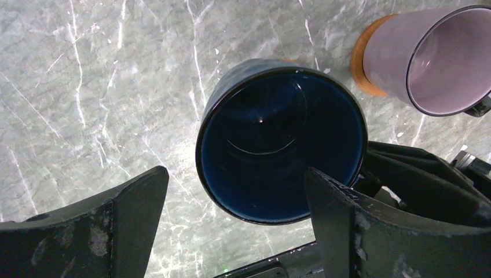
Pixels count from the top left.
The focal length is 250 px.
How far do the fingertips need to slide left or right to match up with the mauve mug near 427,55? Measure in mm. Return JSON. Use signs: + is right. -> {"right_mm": 208}
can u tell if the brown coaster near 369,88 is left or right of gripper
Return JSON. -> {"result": "right"}
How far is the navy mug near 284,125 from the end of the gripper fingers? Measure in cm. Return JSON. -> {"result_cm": 6.8}
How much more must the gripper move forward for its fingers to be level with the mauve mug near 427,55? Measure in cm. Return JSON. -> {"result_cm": 17.0}
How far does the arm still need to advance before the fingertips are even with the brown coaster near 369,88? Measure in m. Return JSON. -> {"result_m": 0.156}
